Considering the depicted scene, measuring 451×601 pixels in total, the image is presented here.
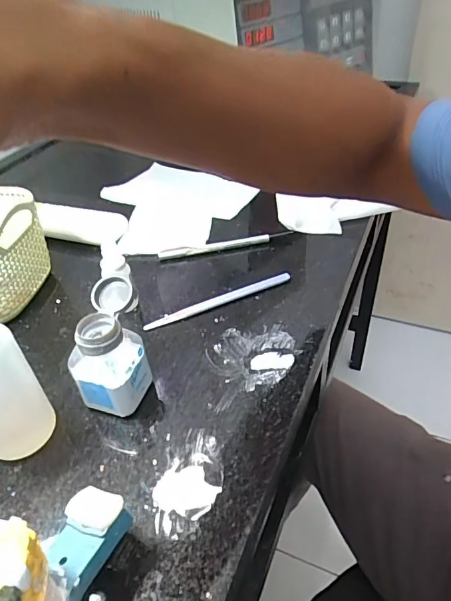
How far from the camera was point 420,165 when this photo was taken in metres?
0.28

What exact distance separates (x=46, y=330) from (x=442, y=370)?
4.290 feet

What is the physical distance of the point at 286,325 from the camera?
1.217ft

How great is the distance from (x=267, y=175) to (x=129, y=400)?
17.4 cm

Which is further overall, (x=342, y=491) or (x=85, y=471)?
(x=342, y=491)

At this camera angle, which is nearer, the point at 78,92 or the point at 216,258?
the point at 78,92

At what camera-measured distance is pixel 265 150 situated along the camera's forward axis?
0.24 metres

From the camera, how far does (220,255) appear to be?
45.8 centimetres

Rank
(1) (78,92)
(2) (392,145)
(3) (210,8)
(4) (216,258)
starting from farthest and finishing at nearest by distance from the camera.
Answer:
1. (3) (210,8)
2. (4) (216,258)
3. (2) (392,145)
4. (1) (78,92)

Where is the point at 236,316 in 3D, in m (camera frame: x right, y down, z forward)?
(0.010, 0.014, 0.385)

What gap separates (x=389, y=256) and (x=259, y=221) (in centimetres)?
91.0

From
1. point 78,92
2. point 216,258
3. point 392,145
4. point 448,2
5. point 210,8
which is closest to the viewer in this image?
point 78,92

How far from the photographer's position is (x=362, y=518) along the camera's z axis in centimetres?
54.4

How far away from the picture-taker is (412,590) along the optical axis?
48.2 cm

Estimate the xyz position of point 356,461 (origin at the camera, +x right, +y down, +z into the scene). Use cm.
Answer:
(16.3, 20.0, 55.3)

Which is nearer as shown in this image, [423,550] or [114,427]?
[114,427]

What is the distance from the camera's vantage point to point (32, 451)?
0.29 m

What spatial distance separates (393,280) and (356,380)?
338 millimetres

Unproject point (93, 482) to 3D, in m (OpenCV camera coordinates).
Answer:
(-0.083, 0.115, 0.279)

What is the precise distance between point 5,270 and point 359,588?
1.750ft

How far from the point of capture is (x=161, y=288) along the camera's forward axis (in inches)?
16.57

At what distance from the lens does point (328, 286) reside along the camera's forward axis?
403mm

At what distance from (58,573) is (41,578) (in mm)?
31
